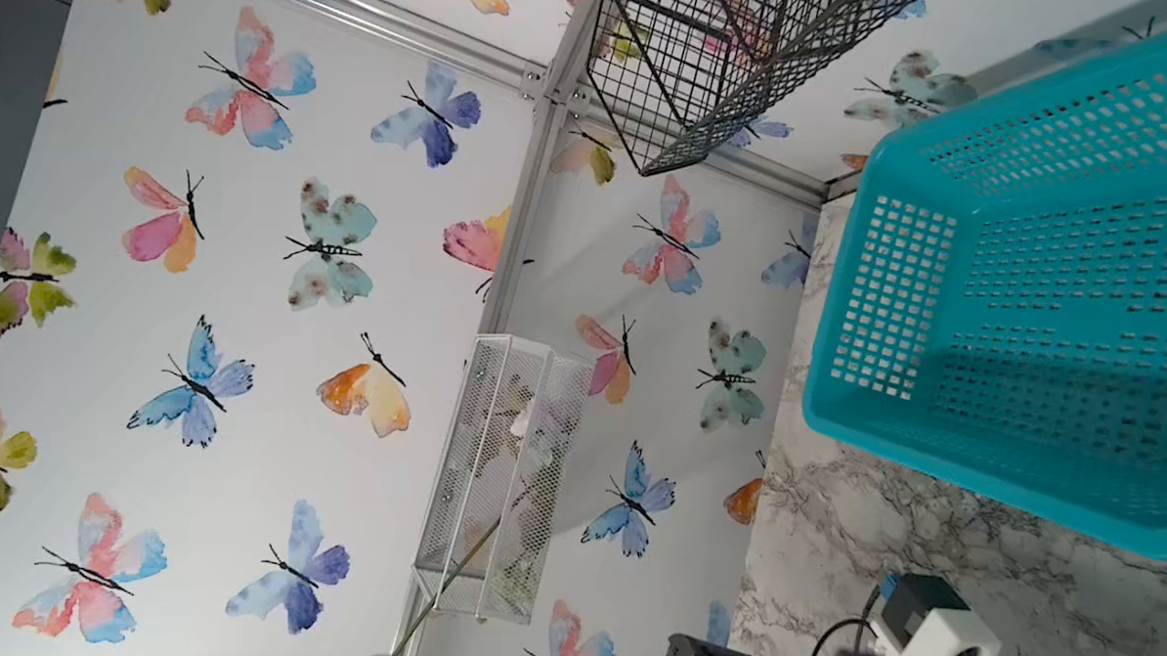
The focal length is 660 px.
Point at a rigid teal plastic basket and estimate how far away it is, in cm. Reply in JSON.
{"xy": [980, 475], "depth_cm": 40.5}
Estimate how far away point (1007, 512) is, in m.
0.50
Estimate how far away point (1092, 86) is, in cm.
41.3
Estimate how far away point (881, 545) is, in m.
0.62
